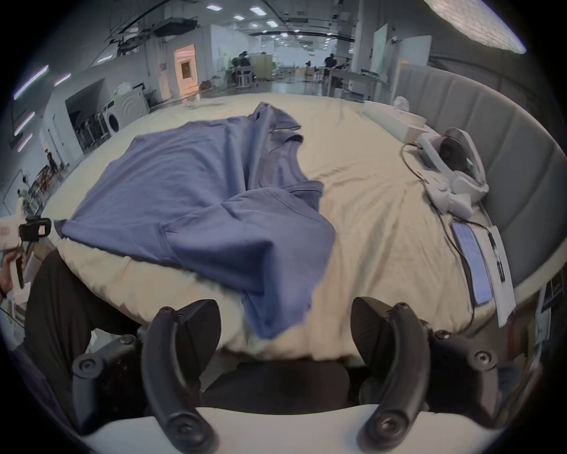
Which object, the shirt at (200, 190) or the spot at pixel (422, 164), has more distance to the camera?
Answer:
spot at pixel (422, 164)
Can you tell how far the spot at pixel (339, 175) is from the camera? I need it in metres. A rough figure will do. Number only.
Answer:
0.27
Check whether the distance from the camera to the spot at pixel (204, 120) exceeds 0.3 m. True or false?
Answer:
true
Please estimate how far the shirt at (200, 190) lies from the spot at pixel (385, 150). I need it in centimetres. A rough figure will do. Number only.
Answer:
43
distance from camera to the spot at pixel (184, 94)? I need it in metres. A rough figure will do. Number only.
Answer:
4.51
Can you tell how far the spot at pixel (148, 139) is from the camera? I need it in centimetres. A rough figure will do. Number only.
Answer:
39
